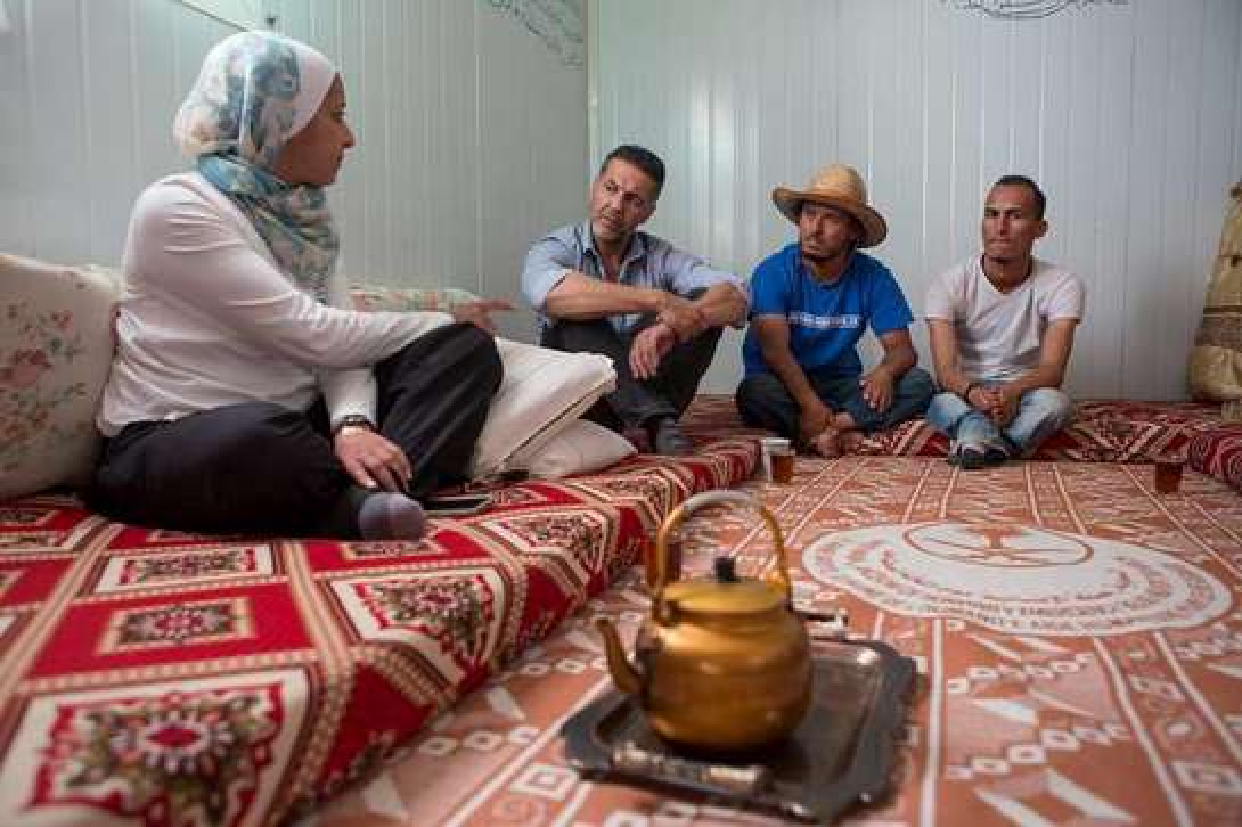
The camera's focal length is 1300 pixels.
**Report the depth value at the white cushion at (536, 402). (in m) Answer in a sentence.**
The scene depth at the white cushion at (536, 402) is 2.2 m.

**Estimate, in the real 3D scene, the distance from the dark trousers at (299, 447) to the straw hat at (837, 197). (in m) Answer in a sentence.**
The actual distance between the dark trousers at (299, 447) and the straw hat at (837, 197) is close to 1.8 m.

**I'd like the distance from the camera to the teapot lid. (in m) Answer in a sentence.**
The teapot lid has a depth from the camera of 1.3 m.

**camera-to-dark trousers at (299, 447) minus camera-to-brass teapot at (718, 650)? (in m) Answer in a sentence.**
Relative to the camera, the dark trousers at (299, 447) are deeper than the brass teapot at (718, 650) by 0.5 m.

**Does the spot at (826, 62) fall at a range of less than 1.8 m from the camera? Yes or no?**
no

